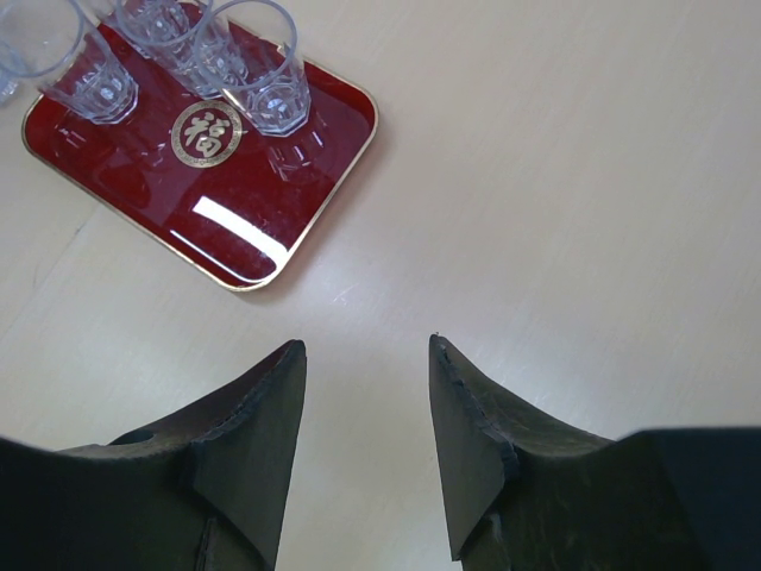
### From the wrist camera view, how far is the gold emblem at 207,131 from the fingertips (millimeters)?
275 millimeters

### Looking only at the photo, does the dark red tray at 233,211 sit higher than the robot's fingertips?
yes

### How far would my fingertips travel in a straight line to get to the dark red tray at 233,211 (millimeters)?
225 millimeters

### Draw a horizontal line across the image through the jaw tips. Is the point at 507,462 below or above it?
below

